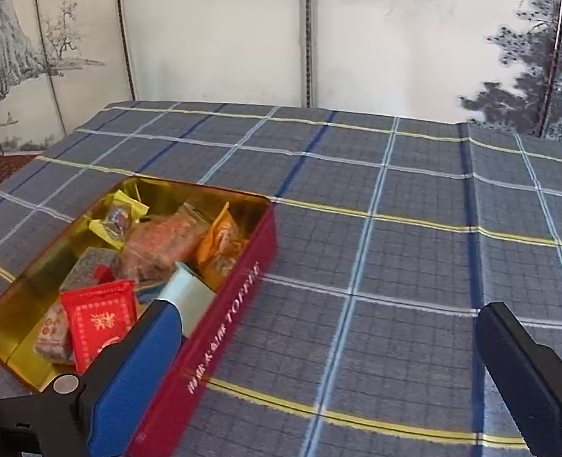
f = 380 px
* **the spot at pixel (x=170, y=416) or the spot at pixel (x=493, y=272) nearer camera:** spot at pixel (x=170, y=416)
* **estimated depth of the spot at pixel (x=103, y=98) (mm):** 1013
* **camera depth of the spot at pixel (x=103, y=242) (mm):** 365
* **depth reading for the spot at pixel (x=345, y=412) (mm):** 226
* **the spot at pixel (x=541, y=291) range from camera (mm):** 278
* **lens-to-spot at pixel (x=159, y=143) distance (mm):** 561
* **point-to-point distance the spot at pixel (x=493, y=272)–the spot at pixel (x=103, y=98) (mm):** 1107
